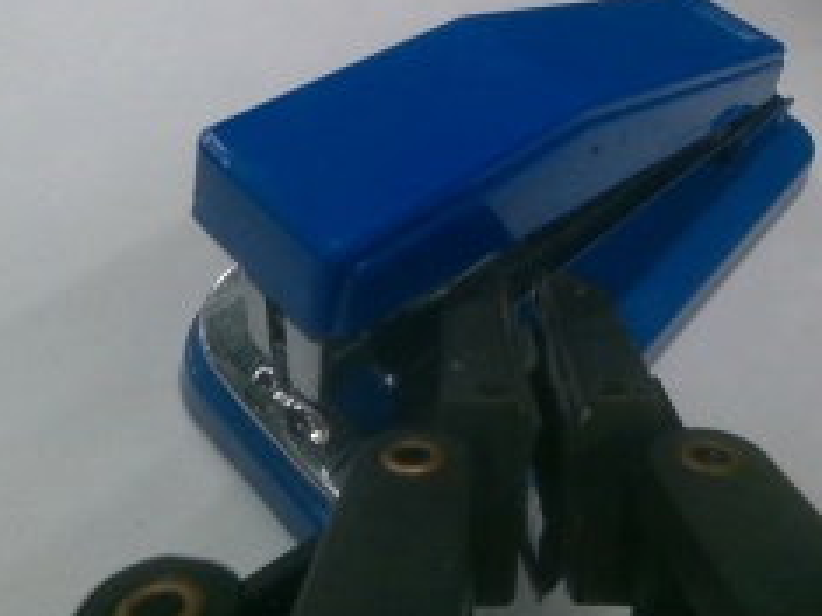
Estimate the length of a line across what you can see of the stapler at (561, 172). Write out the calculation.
Real size ≈ 11.0 cm
Endpoints: (186, 370), (781, 57)
Size in pixels = √((781 - 186)² + (370 - 57)²) = 672 px
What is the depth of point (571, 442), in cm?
7.2
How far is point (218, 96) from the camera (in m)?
0.168
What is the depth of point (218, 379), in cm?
11.5
